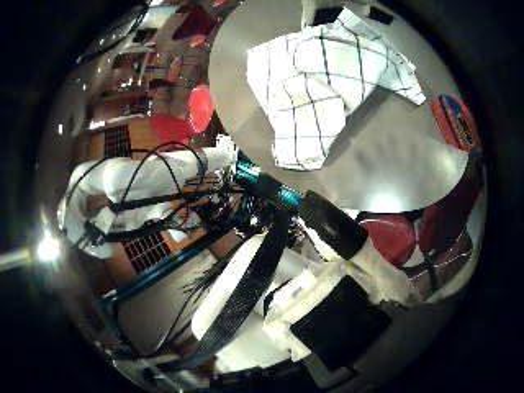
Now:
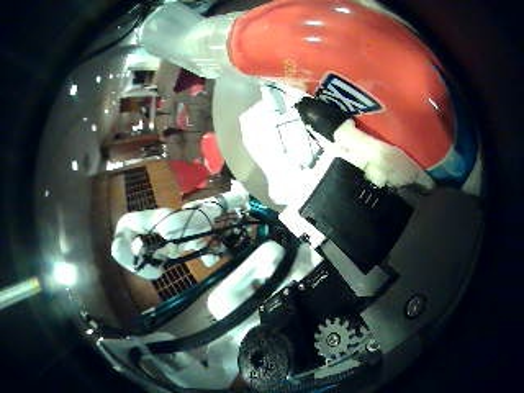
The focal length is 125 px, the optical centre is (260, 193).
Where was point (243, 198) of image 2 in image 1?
[229, 159]
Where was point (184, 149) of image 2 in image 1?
[170, 105]
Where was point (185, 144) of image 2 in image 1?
[172, 100]
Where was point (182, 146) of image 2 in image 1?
[168, 101]
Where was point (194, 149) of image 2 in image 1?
[180, 104]
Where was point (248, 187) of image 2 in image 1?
[238, 142]
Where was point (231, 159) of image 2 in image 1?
[224, 103]
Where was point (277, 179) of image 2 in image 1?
[289, 128]
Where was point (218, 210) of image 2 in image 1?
[194, 169]
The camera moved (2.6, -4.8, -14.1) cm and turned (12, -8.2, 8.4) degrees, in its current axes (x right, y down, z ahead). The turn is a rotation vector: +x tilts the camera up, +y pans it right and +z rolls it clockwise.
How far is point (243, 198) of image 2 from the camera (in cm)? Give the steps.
Same point in image 1: (229, 159)
Lens distortion: small
Without the rotation = (229, 159) rotated by (-12, 8.2, -8.4) degrees = (246, 190)
Disparity in y = 190 - 198 = -8 px, too small to triangulate
Depth: about 65.6 cm
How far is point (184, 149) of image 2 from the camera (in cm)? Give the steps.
Same point in image 1: (170, 105)
Lens distortion: too large to triangulate
Depth: about 257.0 cm
